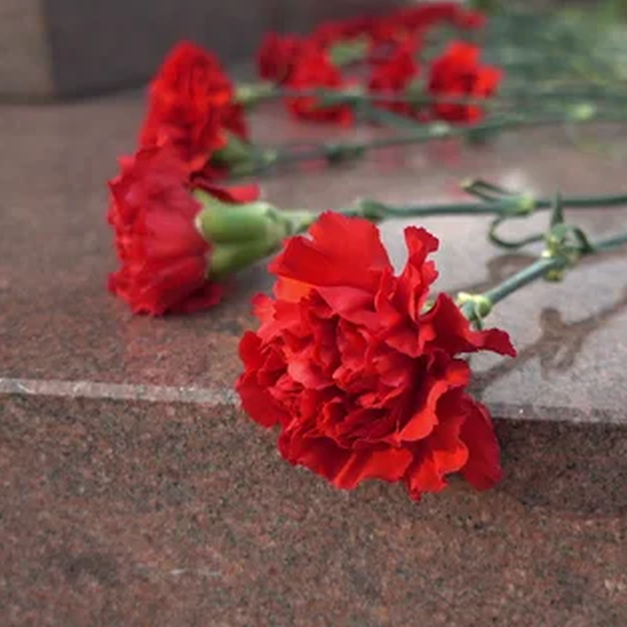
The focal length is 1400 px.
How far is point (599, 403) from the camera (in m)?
0.355
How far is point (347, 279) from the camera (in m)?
0.321
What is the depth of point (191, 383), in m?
0.356
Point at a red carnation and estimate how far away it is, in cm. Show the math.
Position in the image: (367, 365)
Opposite edges: (287, 243), (475, 487)
Size in the image = sqrt((475 - 287)^2 + (487 - 243)^2) = 308 px
True size: about 7.0 cm
Depth = focal length * true size / size in the image = 1400 * 7.0 / 308 = 31.8 cm
